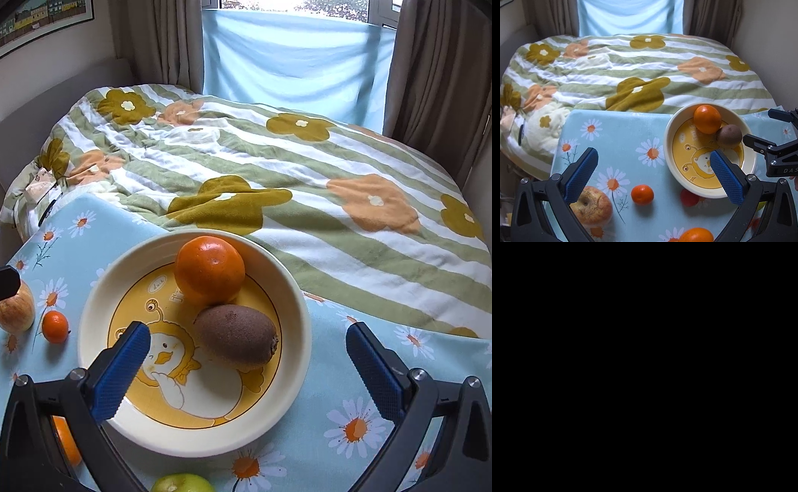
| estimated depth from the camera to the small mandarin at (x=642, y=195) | 180 mm |
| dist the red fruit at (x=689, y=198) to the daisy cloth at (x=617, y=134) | 185 mm |
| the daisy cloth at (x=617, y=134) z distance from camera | 272 mm |
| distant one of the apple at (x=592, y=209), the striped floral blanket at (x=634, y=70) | the striped floral blanket |
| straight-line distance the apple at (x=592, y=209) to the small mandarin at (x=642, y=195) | 78 mm |
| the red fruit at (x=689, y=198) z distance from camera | 180 mm |
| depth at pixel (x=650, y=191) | 187 mm |
